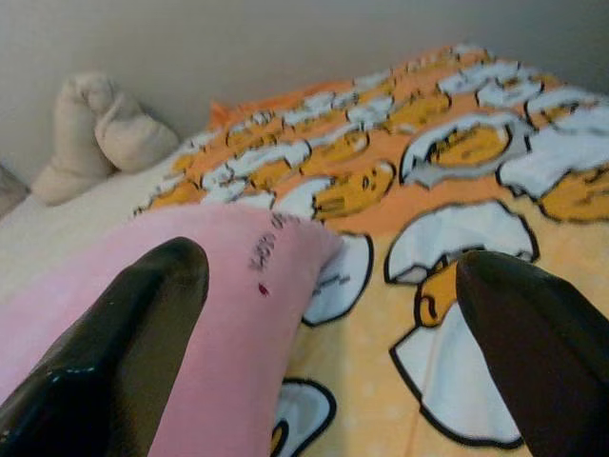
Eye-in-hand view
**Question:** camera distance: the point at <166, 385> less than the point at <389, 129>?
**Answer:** yes

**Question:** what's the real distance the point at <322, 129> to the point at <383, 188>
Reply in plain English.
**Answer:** Approximately 34.7 centimeters.

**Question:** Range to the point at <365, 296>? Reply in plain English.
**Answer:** 35.0 centimeters.

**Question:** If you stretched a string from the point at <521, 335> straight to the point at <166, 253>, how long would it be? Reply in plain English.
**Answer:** I get 7.8 centimeters.

